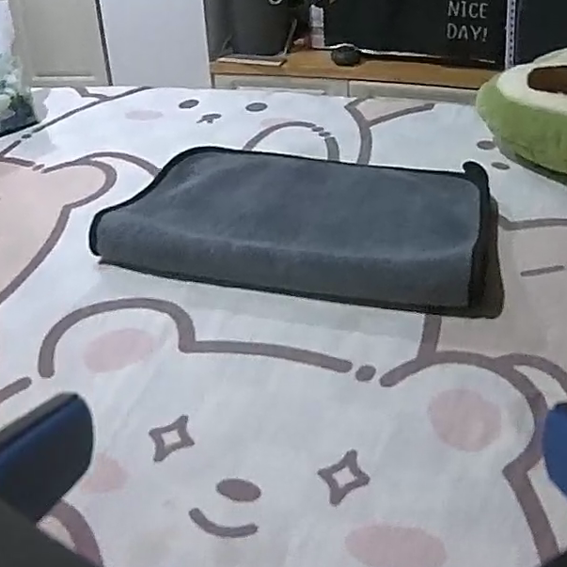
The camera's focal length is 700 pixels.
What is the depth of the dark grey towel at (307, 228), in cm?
53.6
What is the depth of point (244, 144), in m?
0.698
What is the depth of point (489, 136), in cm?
69.6
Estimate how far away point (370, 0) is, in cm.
224.4
